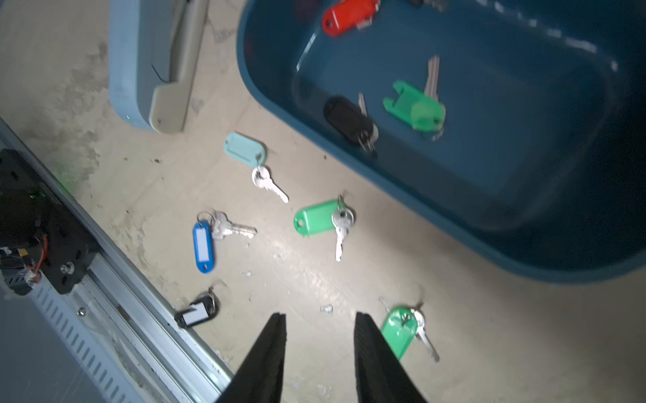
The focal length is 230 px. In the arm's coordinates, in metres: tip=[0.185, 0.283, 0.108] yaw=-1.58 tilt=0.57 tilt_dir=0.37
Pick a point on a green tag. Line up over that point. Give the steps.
Green tag: at (313, 219)
Going straight down, the gripper lands at: (348, 272)
Offset right in the image ≈ -0.029 m
Offset up in the image ≈ 0.042 m
Image right, in the arm's axes = (cos(yaw), sin(yaw)) = (cos(-1.58), sin(-1.58)) = (-0.009, -1.000)
Image up, in the arm's axes = (-sin(yaw), cos(yaw)) = (1.000, -0.009)
Move = offset right × image right + offset up × image up = -0.029 × (-0.009, -1.000) + 0.042 × (1.000, -0.009) = (0.042, 0.029) m
Target = tip + move = (0.185, 0.283) + (0.042, 0.029) = (0.227, 0.312) m
Distance to move = √(0.042² + 0.029²) = 0.051 m
Lined up to begin with (within 0.02 m)? 0.051 ≥ 0.02, so no
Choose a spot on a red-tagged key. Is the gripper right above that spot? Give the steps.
Red-tagged key: at (353, 13)
Going straight down, the gripper lands at: (348, 272)
Offset right in the image ≈ 0.007 m
Offset up in the image ≈ 0.199 m
Image right, in the arm's axes = (cos(yaw), sin(yaw)) = (cos(-1.58), sin(-1.58)) = (-0.009, -1.000)
Image up, in the arm's axes = (-sin(yaw), cos(yaw)) = (1.000, -0.009)
Move = offset right × image right + offset up × image up = 0.007 × (-0.009, -1.000) + 0.199 × (1.000, -0.009) = (0.199, -0.009) m
Target = tip + move = (0.185, 0.283) + (0.199, -0.009) = (0.384, 0.274) m
Distance to move = √(0.199² + (-0.009)²) = 0.199 m
Lined up (within 0.02 m)? 0.199 ≥ 0.02, so no
